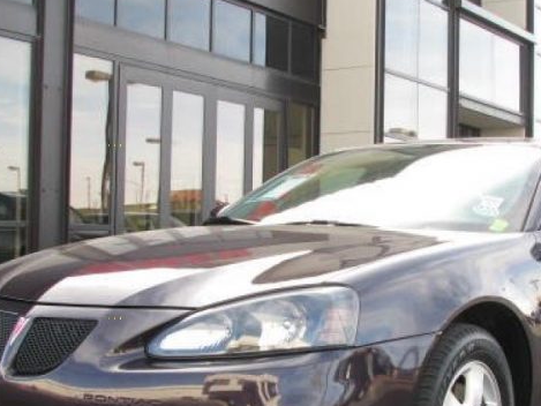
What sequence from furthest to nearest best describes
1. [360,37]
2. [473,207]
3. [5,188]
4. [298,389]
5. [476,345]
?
[360,37] > [5,188] > [473,207] > [476,345] > [298,389]

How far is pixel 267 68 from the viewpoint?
14.8 meters

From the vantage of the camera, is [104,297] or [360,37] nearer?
[104,297]

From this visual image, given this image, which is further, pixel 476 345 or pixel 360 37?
pixel 360 37

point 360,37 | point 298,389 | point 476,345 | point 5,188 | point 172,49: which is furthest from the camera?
point 360,37

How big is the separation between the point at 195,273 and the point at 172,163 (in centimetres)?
1025

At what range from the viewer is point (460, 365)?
3192mm

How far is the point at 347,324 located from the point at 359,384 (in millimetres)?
192

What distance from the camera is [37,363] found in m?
2.98

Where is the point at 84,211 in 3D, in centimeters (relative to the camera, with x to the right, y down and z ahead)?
(-235, 12, 1191)

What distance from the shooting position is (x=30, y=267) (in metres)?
3.51

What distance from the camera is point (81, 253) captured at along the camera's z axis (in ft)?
11.7

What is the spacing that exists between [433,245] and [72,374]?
4.48 feet

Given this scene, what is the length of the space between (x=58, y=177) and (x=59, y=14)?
6.48 ft

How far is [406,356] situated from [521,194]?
4.30ft

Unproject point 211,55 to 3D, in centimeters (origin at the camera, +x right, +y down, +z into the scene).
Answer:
(-86, -216, 1382)

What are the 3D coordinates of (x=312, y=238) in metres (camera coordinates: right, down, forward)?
(0.16, 0.14, 3.59)

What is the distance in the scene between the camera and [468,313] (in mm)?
3366

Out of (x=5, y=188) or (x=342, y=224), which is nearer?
(x=342, y=224)

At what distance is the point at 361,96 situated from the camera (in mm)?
15576

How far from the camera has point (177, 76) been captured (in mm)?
13244

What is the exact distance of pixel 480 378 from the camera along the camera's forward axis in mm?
3336

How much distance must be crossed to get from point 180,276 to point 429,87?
1469 cm
